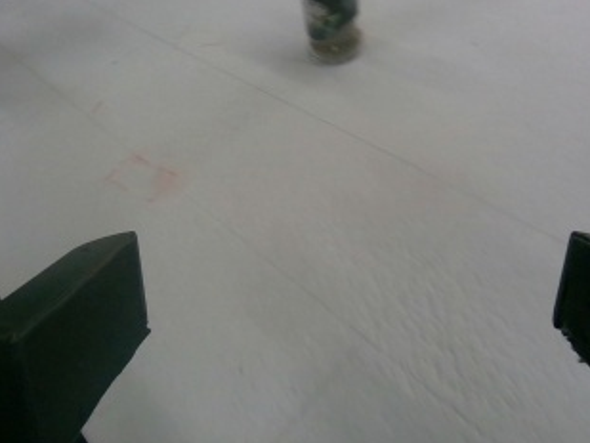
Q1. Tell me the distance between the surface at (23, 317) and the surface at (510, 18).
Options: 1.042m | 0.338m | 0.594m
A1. 0.338m

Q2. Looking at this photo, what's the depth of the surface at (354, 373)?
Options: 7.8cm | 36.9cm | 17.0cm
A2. 17.0cm

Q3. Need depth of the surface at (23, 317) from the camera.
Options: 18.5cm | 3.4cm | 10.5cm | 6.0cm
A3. 6.0cm

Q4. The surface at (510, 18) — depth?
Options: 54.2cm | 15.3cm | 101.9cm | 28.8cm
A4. 28.8cm

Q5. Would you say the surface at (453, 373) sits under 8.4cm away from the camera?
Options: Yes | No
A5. No

